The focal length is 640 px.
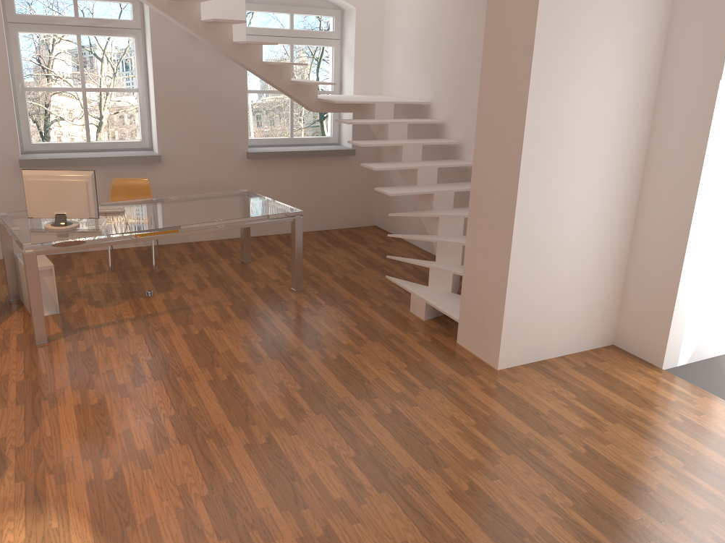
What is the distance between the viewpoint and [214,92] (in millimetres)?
6907

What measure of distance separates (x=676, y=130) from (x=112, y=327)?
4.31 m

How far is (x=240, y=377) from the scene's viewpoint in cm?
425

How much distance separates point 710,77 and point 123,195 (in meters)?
5.14

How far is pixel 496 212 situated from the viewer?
4311 mm

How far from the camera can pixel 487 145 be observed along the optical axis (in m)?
4.32

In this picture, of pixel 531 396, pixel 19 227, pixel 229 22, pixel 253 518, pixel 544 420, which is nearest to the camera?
pixel 253 518

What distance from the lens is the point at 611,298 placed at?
15.8ft

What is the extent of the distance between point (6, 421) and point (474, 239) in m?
3.16

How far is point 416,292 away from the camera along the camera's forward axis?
5412 millimetres

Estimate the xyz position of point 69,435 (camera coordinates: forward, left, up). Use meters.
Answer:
(3.55, 1.62, -0.91)

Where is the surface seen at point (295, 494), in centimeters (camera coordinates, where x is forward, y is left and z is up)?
(314, 33, -109)

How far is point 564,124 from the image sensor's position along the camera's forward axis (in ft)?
13.5

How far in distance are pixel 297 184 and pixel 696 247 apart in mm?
4567

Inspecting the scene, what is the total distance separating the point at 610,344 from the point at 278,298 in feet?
9.09

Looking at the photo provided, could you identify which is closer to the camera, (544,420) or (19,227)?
(544,420)

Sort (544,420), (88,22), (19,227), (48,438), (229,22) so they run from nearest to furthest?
(48,438), (544,420), (19,227), (229,22), (88,22)

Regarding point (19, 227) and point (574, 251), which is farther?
point (19, 227)

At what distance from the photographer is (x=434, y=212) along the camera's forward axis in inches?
226

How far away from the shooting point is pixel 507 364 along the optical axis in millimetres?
4520

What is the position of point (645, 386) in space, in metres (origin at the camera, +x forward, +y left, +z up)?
(4.34, -1.91, -0.78)

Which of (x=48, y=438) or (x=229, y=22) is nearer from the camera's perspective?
(x=48, y=438)

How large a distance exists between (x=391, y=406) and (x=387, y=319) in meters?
1.41
